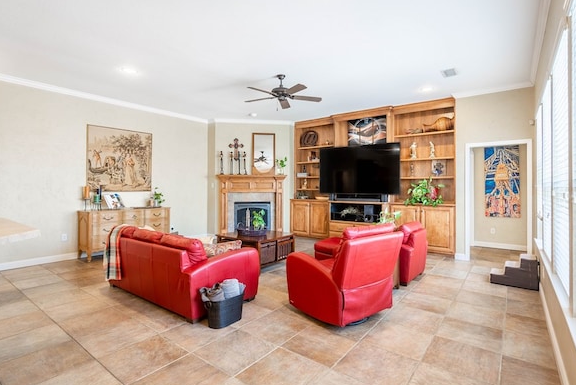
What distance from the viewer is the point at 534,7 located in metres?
2.70

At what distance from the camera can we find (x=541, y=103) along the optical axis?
350 centimetres

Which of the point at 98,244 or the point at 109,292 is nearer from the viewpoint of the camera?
the point at 109,292

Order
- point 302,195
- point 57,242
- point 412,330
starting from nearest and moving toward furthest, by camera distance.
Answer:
point 412,330 < point 57,242 < point 302,195

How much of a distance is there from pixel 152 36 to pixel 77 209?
11.7ft

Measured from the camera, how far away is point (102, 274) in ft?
14.8

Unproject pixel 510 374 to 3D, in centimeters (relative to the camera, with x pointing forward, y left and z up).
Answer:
(208, -155, -126)

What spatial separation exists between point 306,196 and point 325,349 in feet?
17.4

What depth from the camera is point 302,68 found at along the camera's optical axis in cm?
415

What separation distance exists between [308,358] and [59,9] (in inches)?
147

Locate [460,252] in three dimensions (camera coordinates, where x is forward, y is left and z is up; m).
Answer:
(5.21, -3.00, -1.04)

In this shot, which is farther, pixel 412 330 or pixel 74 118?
pixel 74 118

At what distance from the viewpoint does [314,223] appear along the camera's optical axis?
7.18m

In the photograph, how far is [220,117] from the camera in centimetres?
718

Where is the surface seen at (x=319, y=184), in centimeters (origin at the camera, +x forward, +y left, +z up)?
(693, -73, 19)

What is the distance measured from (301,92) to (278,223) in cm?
330

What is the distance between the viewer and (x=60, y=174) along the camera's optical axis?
17.1 feet

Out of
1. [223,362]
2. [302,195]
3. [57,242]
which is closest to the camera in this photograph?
[223,362]

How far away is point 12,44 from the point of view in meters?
3.58

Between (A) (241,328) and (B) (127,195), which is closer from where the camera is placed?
(A) (241,328)

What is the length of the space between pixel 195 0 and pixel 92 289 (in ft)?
11.5

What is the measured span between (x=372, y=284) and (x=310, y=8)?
2.61m

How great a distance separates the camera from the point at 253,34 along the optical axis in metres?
3.27
